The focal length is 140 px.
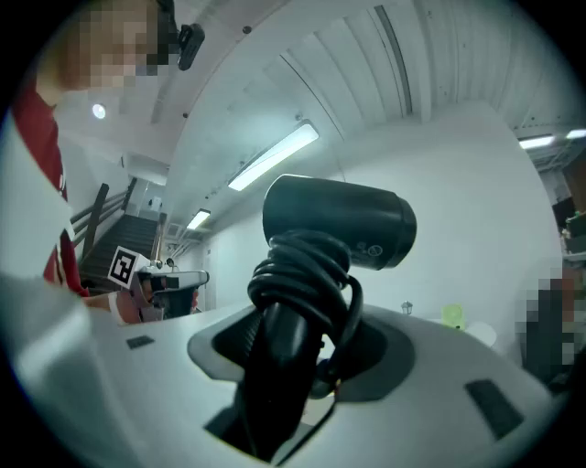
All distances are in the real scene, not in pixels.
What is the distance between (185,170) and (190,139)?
1.965 feet

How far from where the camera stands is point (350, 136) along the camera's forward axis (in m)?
1.378

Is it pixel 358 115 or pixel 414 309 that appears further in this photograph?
pixel 358 115

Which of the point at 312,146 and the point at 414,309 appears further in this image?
the point at 312,146

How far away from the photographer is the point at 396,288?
2.842 ft

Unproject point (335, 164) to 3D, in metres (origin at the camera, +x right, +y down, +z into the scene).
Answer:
(0.441, -0.768, 1.441)

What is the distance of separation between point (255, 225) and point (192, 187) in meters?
1.314

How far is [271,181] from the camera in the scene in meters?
2.142

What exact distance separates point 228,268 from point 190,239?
7.544 ft

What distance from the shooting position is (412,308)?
0.756 metres

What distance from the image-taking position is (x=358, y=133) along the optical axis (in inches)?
51.76

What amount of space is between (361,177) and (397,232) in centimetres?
136.0

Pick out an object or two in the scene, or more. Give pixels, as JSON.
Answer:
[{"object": "handle", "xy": [278, 366]}]

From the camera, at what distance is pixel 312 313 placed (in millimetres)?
73

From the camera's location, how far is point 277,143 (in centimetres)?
104.3

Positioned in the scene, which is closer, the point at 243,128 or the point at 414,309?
the point at 414,309

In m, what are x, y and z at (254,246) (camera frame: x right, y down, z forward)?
(-0.649, 0.226, 2.032)

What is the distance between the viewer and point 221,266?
2622 millimetres
